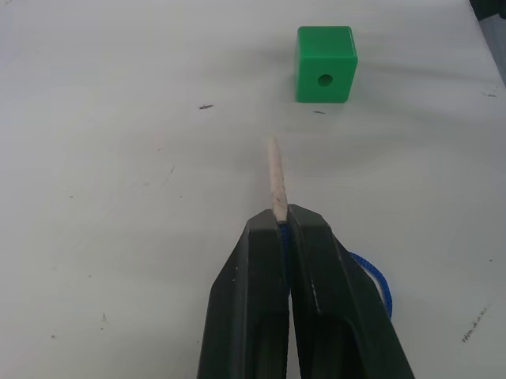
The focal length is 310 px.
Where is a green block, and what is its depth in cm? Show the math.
Position in the image: (325, 65)
Edges: (326, 26), (326, 103)
Size in the image = 103 - 26 = 77 px
Actual size: about 4.0 cm
Distance = focal length * actual size / size in the image = 310 * 4.0 / 77 = 16.1 cm
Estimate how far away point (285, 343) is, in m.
0.060
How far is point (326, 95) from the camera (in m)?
0.171
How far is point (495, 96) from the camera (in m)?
0.175
